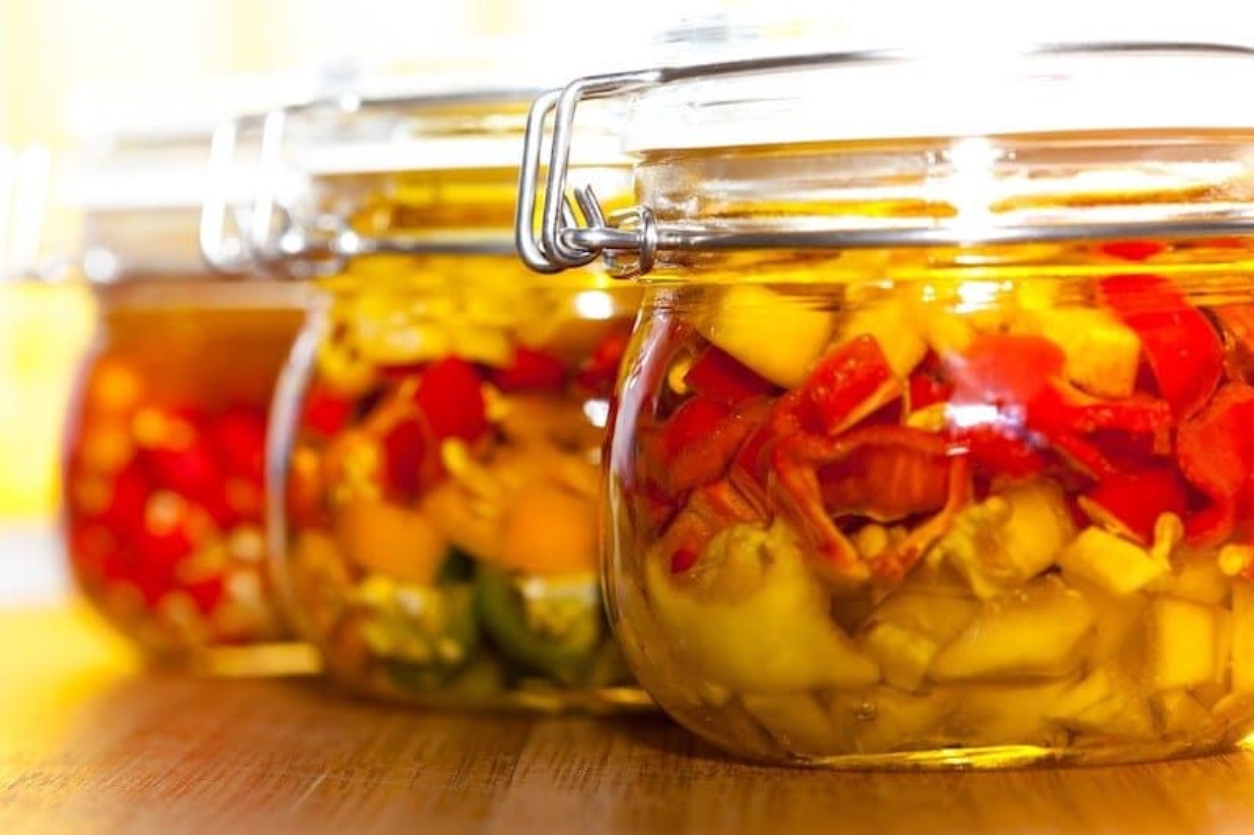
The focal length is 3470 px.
Seen from the camera, the green pepper piece located at [419, 628] lies at a depth of twenty-three inches.
Seen from the camera, the glass jar lid located at [395, 159] lies at a depth of twenty-three inches.
Seen from the camera, the yellow squash chunk located at [756, 618] lies at a depth of twenty inches.
